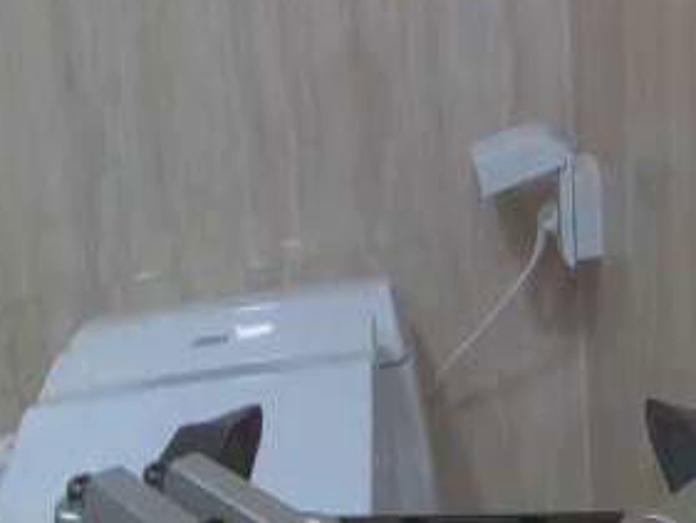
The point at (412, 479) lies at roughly 0.948 m from the camera.
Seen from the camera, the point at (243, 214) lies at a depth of 1.176 m.
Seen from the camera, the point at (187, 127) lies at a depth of 1.156 m.
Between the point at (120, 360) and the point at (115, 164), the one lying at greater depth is the point at (115, 164).
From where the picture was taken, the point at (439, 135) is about 1.139 m away.
